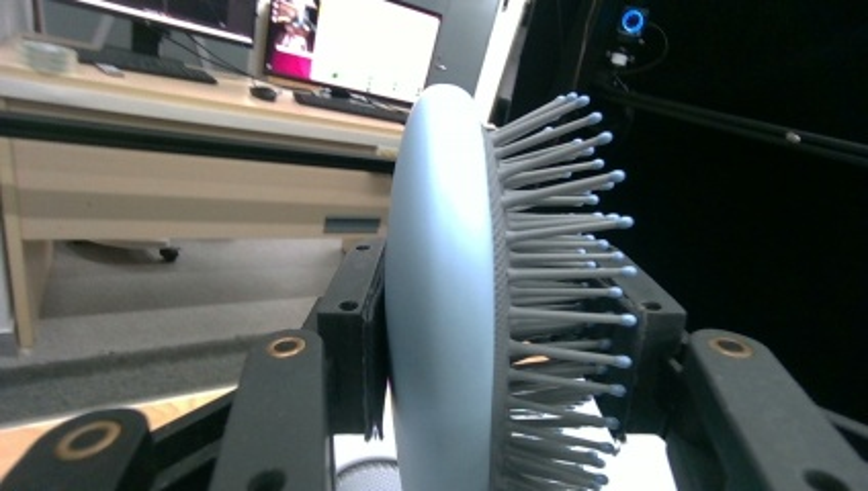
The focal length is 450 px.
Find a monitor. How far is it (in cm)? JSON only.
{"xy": [353, 46], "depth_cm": 159.7}
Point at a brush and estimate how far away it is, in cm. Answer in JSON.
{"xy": [478, 383], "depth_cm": 6.8}
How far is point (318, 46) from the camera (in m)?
1.546
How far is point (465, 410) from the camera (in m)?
0.069
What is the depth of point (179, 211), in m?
1.270
